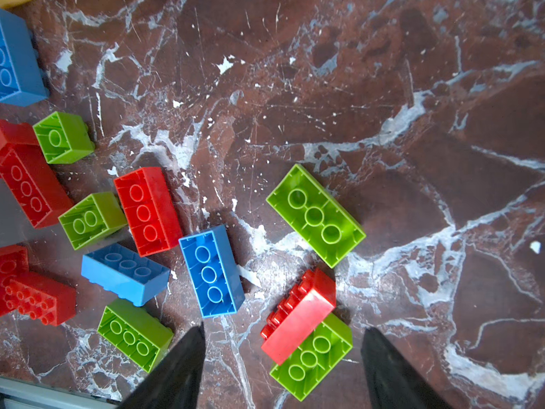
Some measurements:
Which way in the image should the blue brick seen at (206, 249) be dragged so it ends up nearer the red lego seen at (301, 311), left or right?
right
Suppose the image is rotated so its right edge becomes the top edge. Would the red lego seen at (301, 311) be below or above the blue lego seen at (17, 57)?
above
Suppose the green lego seen at (299, 199) is dragged straight away from the blue brick seen at (206, 249). Which way does it move in the camera's view, left or right?
right
Which side of the green lego seen at (299, 199), left or right, should a spoon go if it must sit between the green lego seen at (299, 199) and the blue lego seen at (17, 57) in the picture?
left
If you scatter-plot the objects' pixel coordinates on matplotlib's default y-up axes without inverting them, which of the blue lego seen at (17, 57) or the red lego seen at (301, 311) is plotted lower?
the blue lego
